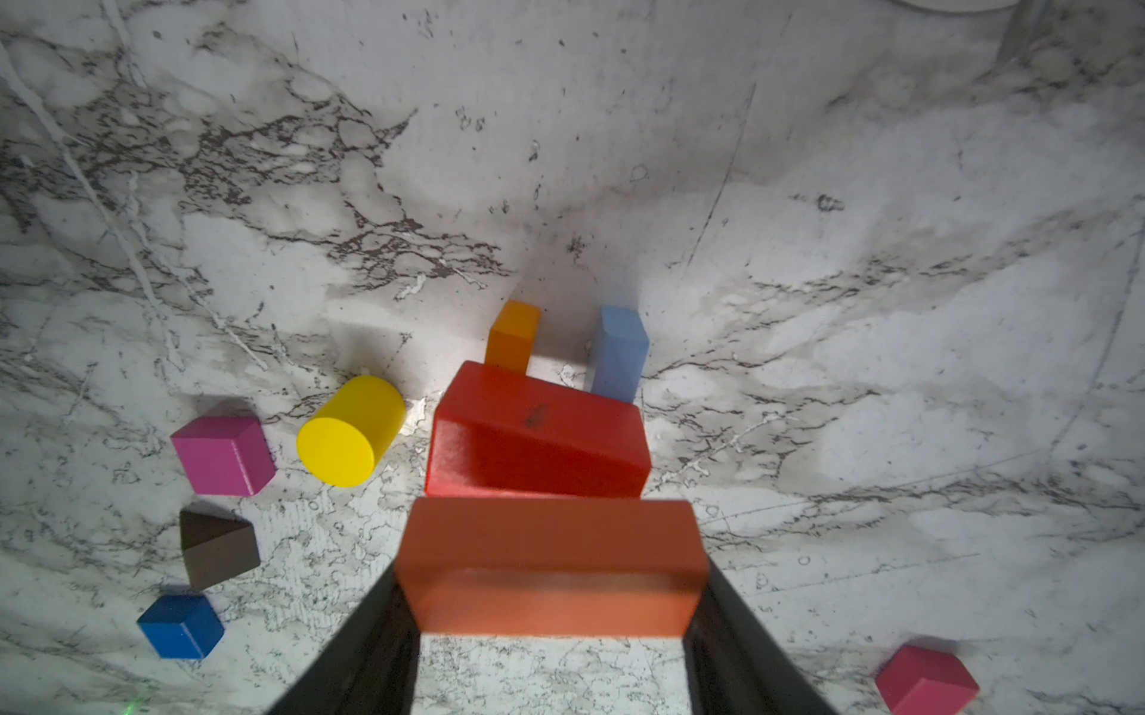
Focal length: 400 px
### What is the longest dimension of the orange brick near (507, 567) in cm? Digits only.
6.0

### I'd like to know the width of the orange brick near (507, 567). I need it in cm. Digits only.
2.7

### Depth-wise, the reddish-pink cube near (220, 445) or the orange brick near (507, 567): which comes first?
orange brick

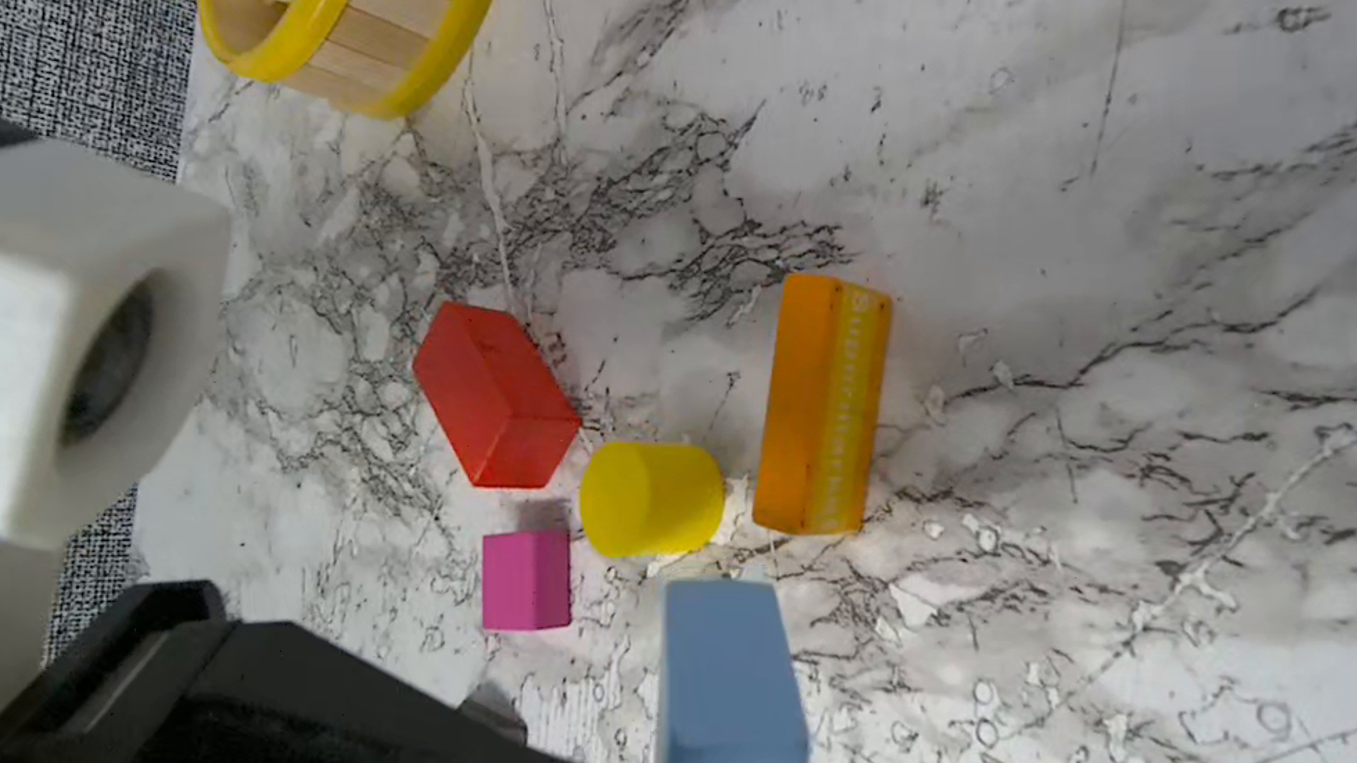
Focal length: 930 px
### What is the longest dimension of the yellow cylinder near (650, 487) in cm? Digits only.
4.0

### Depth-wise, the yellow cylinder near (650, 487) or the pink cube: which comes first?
yellow cylinder

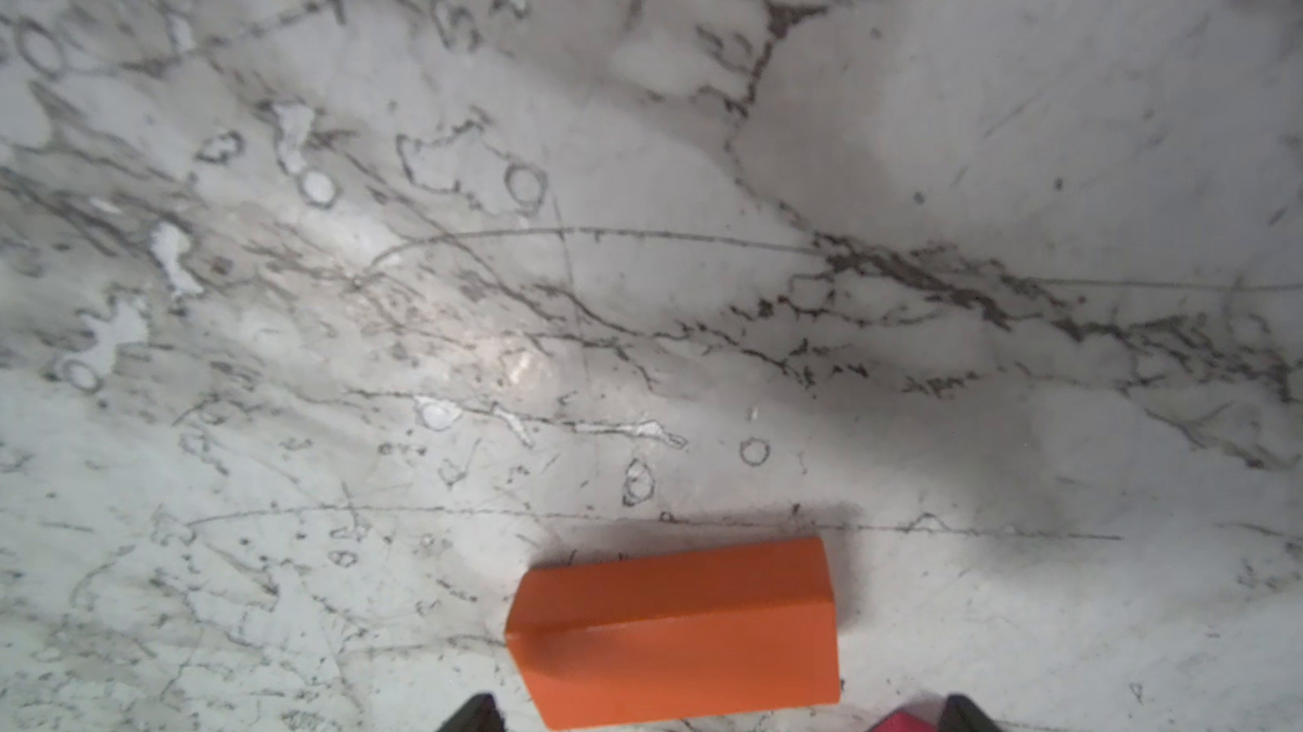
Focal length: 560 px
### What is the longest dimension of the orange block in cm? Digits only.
5.9

